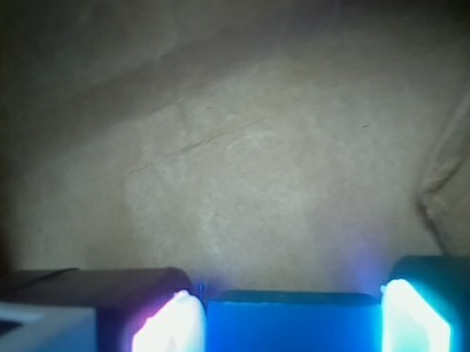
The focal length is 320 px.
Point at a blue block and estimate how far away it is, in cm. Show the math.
Position in the image: (299, 347)
Endpoints: (207, 346), (381, 346)
Span in the image = 381 - 207 = 174 px
True span ≈ 3.0 cm
Distance from the camera = focal length * true span / span in the image = 320 * 3.0 / 174 = 5.5 cm
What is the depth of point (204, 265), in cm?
6.9
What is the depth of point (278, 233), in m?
0.069
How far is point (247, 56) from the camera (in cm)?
7.3
